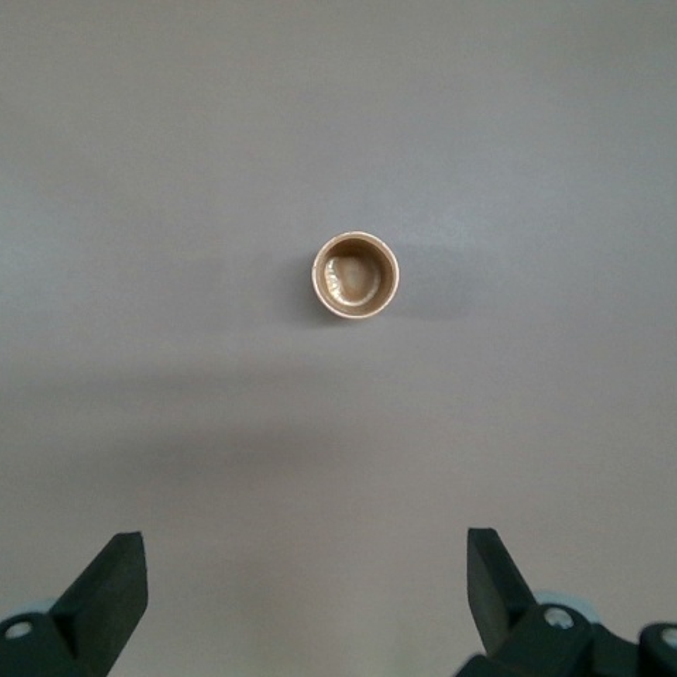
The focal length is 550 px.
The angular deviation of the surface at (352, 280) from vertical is 78 deg.
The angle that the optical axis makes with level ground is 84 deg.
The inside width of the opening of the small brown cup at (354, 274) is 0.07 m.
